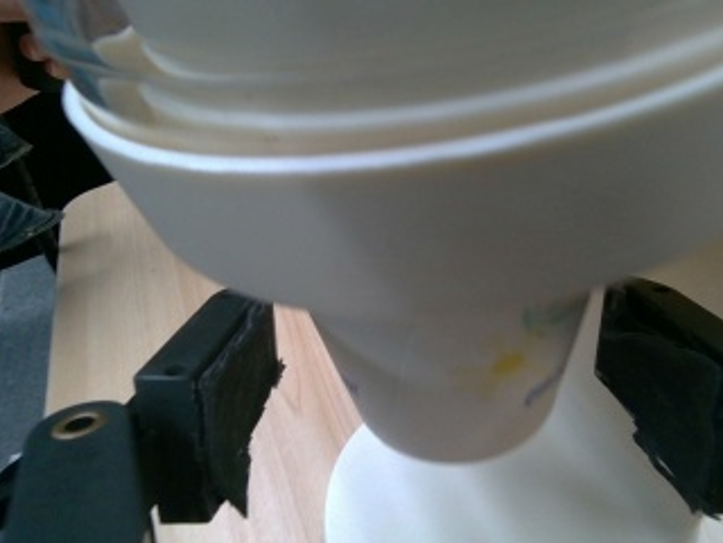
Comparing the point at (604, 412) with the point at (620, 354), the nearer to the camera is the point at (620, 354).
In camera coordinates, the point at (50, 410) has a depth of 27.7 cm.
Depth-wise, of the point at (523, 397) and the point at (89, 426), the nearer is the point at (89, 426).
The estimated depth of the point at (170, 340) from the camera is 7.8 cm.
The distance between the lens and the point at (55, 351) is 31.0 cm.
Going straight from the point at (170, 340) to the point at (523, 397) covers 6.3 cm.
